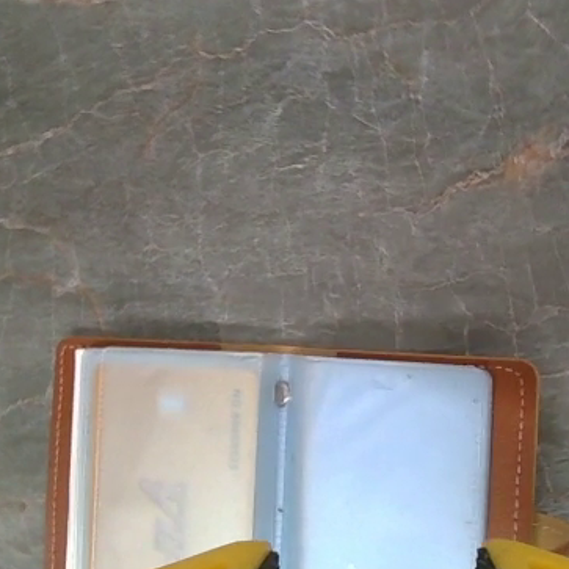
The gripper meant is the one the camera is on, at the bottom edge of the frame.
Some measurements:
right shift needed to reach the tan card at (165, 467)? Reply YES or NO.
NO
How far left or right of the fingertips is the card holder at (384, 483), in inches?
right 0.1 inches
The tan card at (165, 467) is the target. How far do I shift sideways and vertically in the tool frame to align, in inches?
left 2.6 inches, then down 1.9 inches
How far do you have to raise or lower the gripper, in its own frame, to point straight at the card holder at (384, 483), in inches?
down 1.6 inches
